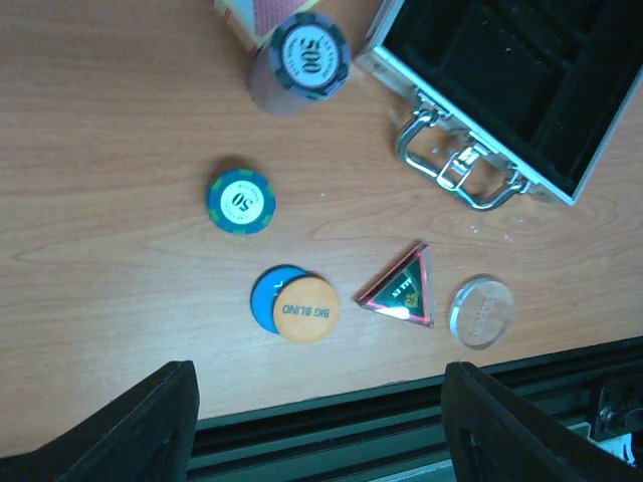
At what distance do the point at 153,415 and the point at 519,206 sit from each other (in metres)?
0.336

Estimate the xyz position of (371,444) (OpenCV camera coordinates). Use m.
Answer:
(0.045, 0.168, 0.327)

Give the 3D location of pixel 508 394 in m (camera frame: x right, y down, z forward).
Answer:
(0.035, 0.028, 0.072)

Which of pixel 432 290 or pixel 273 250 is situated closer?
pixel 273 250

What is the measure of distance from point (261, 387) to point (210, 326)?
61 millimetres

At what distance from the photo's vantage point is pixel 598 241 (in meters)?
0.372

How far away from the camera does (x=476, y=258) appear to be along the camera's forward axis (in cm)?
32.6

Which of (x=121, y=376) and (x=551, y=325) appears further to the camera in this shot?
(x=551, y=325)

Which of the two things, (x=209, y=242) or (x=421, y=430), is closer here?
(x=209, y=242)

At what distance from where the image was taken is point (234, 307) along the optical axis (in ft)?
0.870

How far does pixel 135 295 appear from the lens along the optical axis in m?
0.243

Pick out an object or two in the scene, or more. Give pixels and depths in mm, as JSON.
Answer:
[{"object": "case", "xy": [522, 166], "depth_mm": 282}, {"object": "orange disc", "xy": [306, 309], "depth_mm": 275}]

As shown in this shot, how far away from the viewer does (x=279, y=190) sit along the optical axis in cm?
26.1

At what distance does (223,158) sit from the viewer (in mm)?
246

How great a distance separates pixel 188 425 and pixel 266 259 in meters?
0.181

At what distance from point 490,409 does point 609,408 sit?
45.7cm

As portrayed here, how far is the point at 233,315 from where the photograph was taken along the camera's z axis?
26.6 cm

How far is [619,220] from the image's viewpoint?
1.234ft
